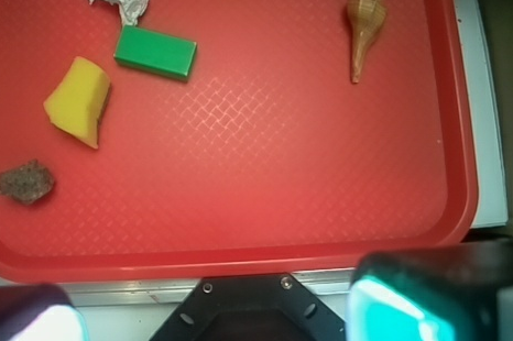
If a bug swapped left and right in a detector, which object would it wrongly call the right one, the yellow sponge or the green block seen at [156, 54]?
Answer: the yellow sponge
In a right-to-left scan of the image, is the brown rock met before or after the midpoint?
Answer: after
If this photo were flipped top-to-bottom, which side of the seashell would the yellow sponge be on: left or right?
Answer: left
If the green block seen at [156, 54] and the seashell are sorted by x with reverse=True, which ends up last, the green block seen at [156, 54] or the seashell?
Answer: the green block
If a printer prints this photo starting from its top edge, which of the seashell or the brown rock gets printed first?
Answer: the seashell
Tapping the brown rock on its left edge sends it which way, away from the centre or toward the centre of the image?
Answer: toward the centre
